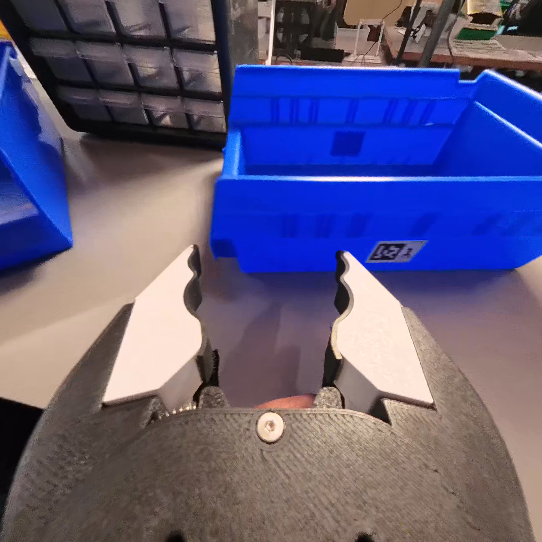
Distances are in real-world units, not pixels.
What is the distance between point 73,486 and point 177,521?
23 millimetres

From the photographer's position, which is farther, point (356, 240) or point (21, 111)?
point (21, 111)

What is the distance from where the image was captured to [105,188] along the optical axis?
27.8 centimetres

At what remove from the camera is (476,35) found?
141.1cm

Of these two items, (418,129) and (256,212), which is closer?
(256,212)

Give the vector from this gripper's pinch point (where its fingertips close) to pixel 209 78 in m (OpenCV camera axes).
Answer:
(-0.072, -0.216, 0.120)

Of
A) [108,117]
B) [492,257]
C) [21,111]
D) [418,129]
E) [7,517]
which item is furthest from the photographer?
[108,117]

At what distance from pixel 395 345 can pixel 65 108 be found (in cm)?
48.8

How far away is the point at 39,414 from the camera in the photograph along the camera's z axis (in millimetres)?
149

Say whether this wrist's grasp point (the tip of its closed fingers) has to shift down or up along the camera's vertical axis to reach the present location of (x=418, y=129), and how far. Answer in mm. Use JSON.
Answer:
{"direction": "up", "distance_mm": 162}

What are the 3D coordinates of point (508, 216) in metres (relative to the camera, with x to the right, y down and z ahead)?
(0.160, -0.037, 0.153)

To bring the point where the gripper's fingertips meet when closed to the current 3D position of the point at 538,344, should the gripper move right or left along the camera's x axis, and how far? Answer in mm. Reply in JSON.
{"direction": "right", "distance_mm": 207}

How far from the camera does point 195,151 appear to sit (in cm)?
33.5

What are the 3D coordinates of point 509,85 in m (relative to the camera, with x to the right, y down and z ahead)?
(0.237, -0.184, 0.226)

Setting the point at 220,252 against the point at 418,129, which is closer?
the point at 220,252

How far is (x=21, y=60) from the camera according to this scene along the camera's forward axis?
1.851 ft

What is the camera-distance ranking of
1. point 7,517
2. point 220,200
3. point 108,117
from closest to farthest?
point 7,517, point 220,200, point 108,117

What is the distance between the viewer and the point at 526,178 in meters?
0.130

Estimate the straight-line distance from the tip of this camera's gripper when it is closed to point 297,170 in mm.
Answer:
198

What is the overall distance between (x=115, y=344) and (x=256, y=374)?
106mm

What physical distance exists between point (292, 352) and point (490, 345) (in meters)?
0.151

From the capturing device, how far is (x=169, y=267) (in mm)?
109

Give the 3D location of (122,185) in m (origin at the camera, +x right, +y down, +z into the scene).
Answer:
(-0.184, -0.106, 0.282)

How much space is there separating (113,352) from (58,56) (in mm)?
412

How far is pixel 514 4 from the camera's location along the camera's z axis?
226.8 centimetres

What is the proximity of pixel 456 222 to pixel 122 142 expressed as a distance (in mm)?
431

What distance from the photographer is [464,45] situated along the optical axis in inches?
52.98
